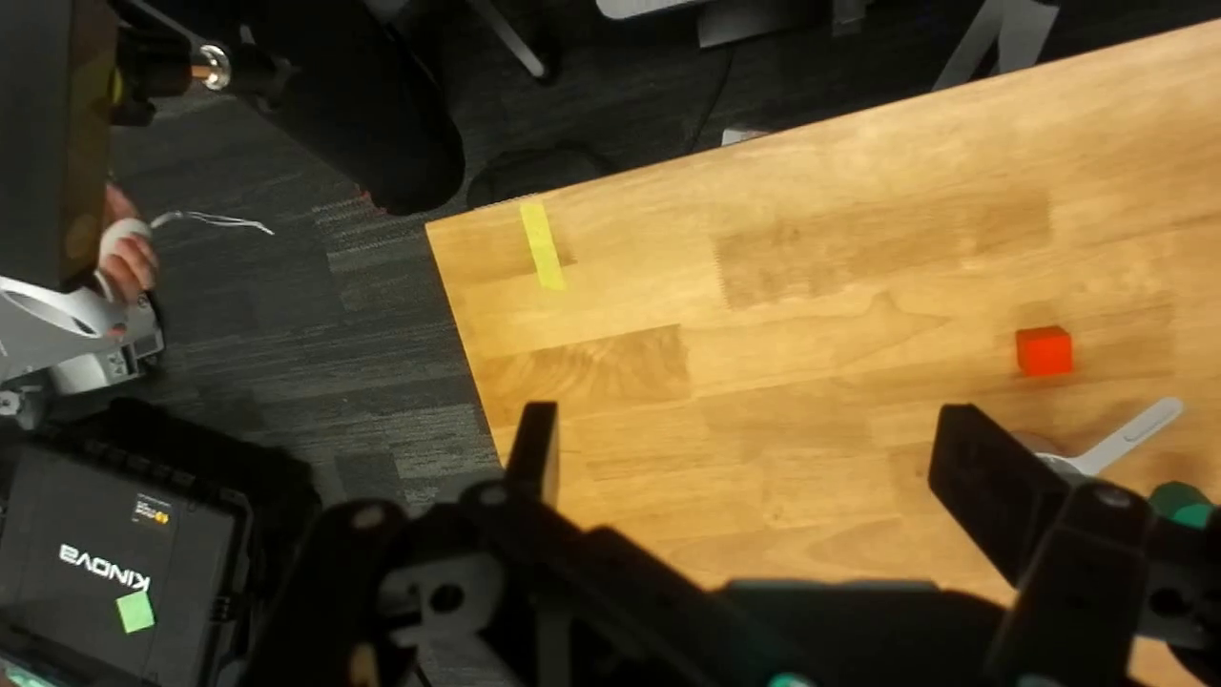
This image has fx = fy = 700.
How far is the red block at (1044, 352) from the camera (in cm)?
58.1
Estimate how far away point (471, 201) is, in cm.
143.8
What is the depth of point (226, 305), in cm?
173.6
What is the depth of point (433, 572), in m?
0.111
